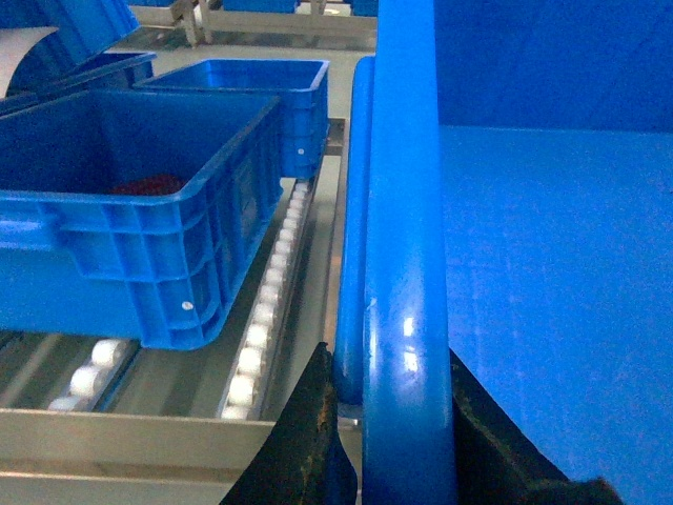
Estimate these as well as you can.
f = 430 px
Prompt: How far away does pixel x=105, y=378 sit from the point where this was shot? A rough figure will do.
Response: roughly 41 centimetres

Prompt: Pixel x=97, y=452 — depth? A rough figure will do.
Response: roughly 37 centimetres

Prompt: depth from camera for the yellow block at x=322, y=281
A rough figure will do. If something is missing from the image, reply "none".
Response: none

